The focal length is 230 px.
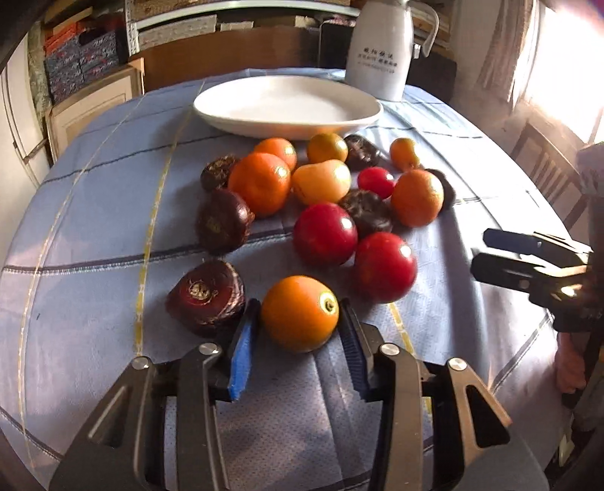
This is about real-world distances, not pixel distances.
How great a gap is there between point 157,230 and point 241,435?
15.3cm

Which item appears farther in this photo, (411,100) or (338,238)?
(411,100)

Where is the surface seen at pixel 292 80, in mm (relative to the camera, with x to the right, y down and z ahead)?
(-12, -304, 341)

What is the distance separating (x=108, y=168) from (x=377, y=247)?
315mm

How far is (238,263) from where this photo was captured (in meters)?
0.146

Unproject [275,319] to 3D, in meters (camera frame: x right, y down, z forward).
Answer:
(-0.010, 0.031, 0.098)

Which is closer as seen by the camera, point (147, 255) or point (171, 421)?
point (171, 421)

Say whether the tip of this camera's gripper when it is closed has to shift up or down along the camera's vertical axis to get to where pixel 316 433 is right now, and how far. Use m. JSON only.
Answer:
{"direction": "down", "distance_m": 0.057}

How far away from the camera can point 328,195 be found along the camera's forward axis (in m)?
0.158

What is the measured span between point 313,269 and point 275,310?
5.4 cm

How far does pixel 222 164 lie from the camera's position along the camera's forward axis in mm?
173

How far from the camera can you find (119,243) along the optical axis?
0.147m

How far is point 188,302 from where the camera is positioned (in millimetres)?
105

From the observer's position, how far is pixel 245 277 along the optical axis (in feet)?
0.460

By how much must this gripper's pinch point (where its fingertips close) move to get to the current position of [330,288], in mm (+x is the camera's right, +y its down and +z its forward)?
(20, -10, 9)

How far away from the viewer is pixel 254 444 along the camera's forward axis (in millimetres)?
82

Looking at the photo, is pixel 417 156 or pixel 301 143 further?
pixel 301 143

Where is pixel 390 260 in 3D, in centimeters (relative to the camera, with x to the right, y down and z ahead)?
(4.8, 0.6, 11.5)

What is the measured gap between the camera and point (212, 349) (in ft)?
0.248

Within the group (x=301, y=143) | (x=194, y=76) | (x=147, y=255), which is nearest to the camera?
(x=147, y=255)

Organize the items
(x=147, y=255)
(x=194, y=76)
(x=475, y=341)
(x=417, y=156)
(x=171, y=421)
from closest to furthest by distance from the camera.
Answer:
1. (x=171, y=421)
2. (x=475, y=341)
3. (x=147, y=255)
4. (x=417, y=156)
5. (x=194, y=76)

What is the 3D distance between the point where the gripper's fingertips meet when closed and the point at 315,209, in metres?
0.058

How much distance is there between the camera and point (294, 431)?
0.290 ft

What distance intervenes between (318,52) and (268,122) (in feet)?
3.671

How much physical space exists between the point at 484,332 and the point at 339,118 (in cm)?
30.6

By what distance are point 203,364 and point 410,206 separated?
157mm

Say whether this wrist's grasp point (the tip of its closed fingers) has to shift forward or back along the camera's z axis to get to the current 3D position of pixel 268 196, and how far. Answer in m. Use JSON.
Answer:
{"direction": "forward", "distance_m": 0.019}
